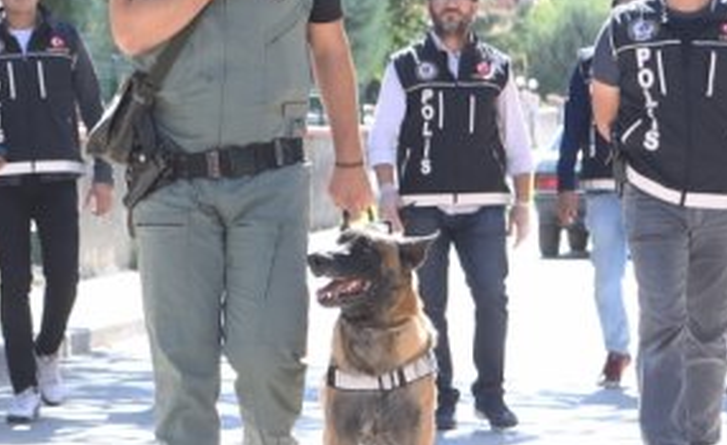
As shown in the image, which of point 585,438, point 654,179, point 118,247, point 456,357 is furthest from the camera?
point 118,247

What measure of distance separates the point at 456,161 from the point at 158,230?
5095 millimetres

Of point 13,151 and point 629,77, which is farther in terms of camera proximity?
point 13,151

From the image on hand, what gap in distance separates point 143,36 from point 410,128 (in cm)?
541

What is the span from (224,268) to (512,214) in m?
5.04

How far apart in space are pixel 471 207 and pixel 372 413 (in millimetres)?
4953

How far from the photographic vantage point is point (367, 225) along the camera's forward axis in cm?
804

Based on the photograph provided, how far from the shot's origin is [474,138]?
12851mm

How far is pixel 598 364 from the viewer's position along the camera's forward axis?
17127 millimetres

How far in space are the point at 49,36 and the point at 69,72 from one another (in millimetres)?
192

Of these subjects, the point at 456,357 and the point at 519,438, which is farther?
the point at 456,357

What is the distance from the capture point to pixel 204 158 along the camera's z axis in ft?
25.4

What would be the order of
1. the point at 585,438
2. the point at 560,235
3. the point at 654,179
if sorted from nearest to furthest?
the point at 654,179
the point at 585,438
the point at 560,235

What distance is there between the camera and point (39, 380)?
14008 mm

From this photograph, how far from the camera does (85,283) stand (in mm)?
24390

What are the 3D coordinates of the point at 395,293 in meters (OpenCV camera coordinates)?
(0.08, 0.18, 8.06)

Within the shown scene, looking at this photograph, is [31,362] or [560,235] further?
[560,235]

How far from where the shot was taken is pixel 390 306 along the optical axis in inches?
316

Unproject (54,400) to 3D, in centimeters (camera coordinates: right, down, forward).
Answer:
(-139, 80, 1418)

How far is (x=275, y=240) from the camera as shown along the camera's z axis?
25.7 feet

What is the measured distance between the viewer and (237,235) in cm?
783

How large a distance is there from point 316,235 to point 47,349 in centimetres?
2582

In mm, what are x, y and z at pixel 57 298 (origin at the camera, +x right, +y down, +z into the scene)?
(-1327, 331, 13634)
